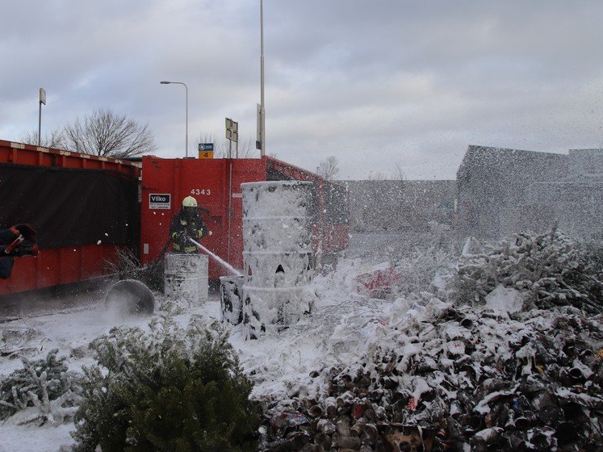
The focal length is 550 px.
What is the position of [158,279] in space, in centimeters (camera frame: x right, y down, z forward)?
(-290, 109, 1116)

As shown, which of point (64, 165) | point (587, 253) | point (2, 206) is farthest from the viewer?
point (64, 165)

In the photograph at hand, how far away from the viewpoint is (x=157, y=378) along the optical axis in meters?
3.38

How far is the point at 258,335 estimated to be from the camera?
5.68 m

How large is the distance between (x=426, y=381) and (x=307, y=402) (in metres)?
0.77

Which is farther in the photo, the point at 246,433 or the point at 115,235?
the point at 115,235

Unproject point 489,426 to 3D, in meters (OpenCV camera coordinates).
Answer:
(1.04, 1.11, 3.10)

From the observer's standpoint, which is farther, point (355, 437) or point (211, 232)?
point (211, 232)

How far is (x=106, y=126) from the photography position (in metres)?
38.0

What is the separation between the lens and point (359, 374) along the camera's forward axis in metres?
3.70

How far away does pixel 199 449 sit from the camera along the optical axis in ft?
8.98

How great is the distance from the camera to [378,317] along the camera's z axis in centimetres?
469

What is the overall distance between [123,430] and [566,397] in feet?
8.34

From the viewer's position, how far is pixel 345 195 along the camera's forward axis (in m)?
16.7

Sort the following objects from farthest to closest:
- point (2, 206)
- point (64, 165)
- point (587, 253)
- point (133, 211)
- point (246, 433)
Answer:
point (133, 211) > point (64, 165) > point (2, 206) > point (587, 253) > point (246, 433)

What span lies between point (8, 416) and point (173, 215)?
7.89m

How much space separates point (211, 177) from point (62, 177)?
2.95 m

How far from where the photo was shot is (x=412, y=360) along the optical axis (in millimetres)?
3686

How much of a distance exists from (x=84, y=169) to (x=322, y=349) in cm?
803

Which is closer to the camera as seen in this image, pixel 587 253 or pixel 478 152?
pixel 587 253

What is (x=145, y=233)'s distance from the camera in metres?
12.0

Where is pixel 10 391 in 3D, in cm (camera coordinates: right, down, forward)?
(-233, 133, 439)

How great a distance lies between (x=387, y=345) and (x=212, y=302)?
19.1 feet
